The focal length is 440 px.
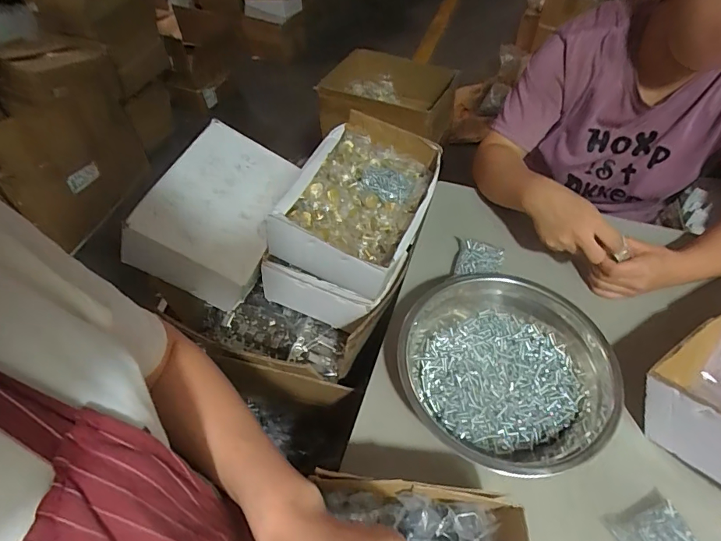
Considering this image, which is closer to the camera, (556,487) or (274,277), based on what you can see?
(556,487)

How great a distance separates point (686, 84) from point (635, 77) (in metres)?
0.070

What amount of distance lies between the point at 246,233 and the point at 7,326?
50.8 centimetres

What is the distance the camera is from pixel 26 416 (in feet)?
0.630

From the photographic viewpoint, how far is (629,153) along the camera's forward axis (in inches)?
29.87

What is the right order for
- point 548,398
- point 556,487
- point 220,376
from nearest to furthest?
point 220,376
point 556,487
point 548,398

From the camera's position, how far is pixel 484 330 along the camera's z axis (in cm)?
60.2

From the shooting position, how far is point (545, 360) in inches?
22.29

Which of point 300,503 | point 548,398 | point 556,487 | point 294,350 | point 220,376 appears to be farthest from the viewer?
point 294,350

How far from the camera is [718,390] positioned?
52.8cm

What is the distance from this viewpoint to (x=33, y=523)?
0.180 meters

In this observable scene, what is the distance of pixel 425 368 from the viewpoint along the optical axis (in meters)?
0.560

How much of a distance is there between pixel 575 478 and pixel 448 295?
9.93 inches

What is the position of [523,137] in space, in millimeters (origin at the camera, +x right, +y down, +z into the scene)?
(293, -239, 789)

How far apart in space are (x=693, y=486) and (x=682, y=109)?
553mm

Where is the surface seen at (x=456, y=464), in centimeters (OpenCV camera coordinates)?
(11.0, 22.3, 50.4)

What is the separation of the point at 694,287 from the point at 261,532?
66.6 centimetres

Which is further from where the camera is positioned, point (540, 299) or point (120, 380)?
point (540, 299)

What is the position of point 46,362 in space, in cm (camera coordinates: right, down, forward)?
(-15.0, 4.4, 21.0)

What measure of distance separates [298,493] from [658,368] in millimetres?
408

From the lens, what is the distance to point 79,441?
204 millimetres

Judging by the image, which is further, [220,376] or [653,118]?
[653,118]

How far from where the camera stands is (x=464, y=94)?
6.644 ft
